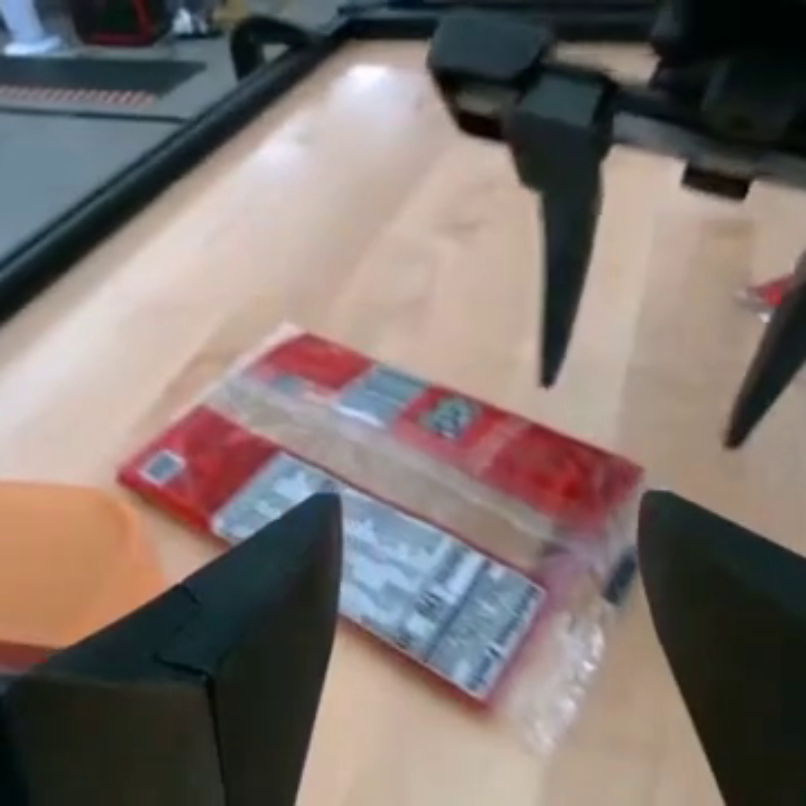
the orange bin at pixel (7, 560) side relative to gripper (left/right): Left
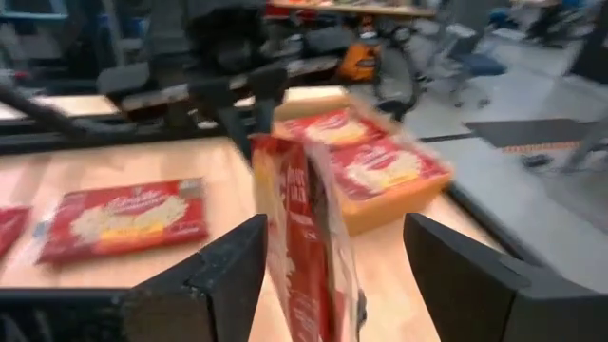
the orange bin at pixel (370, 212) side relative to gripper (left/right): Right
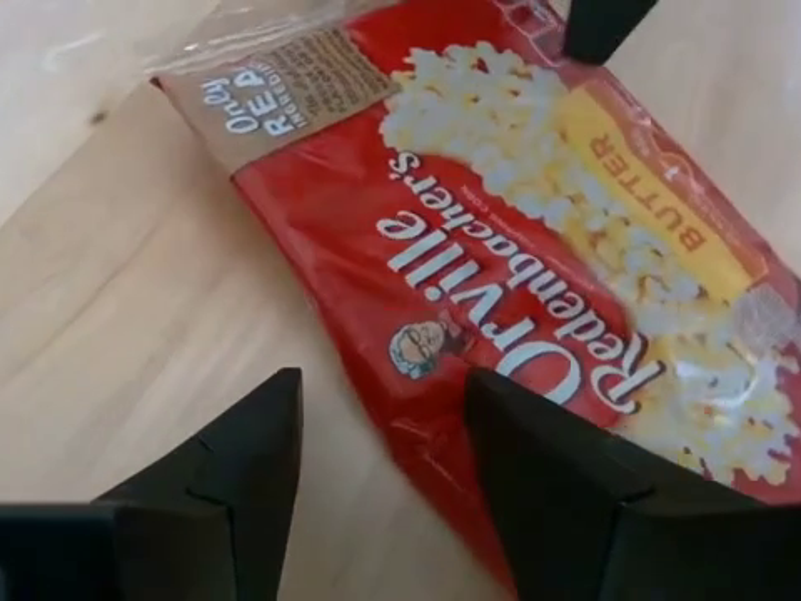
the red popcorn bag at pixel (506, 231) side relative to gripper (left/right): Right
